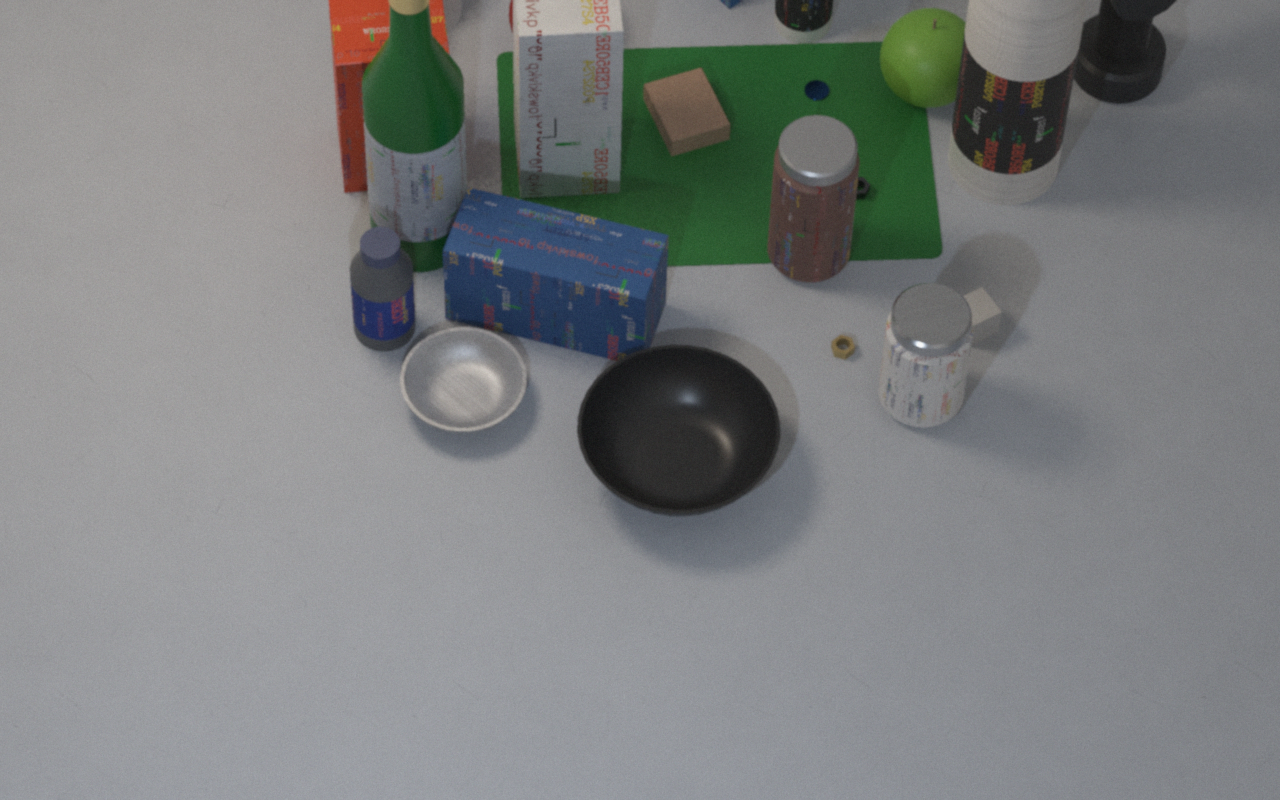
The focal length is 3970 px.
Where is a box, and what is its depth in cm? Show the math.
Pixel: (686, 111)
Endpoints: (657, 126), (716, 97)
Apparent size = sqrt((716 - 657)^2 + (126 - 97)^2) = 66 px
Physical size ≈ 5.5 cm
Depth = focal length * physical size / apparent size = 3970 * 5.5 / 66 = 330.8 cm
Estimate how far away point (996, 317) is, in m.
3.042
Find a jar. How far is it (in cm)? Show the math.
Pixel: (813, 199)
Endpoints: (772, 194), (854, 202)
Apparent size = sqrt((854 - 772)^2 + (202 - 194)^2) = 82 px
Physical size ≈ 6.2 cm
Depth = focal length * physical size / apparent size = 3970 * 6.2 / 82 = 300.2 cm
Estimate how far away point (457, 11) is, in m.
3.216
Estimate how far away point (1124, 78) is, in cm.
316.5
